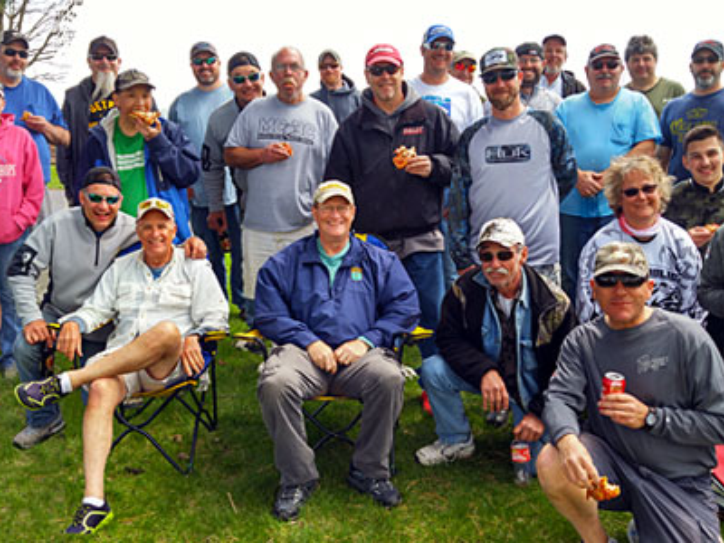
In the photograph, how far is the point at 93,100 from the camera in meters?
5.85

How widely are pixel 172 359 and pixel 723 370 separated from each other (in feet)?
8.79

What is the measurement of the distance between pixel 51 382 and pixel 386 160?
7.72 ft

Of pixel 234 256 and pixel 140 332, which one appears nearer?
pixel 140 332

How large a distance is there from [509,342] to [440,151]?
1514 mm

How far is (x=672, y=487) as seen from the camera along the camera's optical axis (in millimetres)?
2834

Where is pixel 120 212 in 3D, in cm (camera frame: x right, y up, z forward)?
(-155, 38, 461)

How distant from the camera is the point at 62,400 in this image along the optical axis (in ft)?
16.2

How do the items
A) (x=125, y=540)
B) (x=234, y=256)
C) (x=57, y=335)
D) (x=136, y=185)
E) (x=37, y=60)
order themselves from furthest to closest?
(x=37, y=60), (x=234, y=256), (x=136, y=185), (x=57, y=335), (x=125, y=540)

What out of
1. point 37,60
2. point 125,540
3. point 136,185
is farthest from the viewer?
point 37,60

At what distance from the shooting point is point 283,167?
5.02m

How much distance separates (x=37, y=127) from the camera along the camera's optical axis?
5.65m

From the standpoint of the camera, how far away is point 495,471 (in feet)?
13.0

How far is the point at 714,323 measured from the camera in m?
3.95

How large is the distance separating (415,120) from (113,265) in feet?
6.84

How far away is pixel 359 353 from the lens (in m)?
3.82

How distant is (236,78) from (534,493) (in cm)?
398

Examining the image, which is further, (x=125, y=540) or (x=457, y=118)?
(x=457, y=118)

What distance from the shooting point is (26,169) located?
5242mm

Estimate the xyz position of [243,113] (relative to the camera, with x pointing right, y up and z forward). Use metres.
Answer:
(-0.85, 1.14, 5.17)

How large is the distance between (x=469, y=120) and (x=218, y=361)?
2.75m

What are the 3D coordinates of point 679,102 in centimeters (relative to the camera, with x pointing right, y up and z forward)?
(232, 124, 520)

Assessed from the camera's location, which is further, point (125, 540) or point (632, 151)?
point (632, 151)
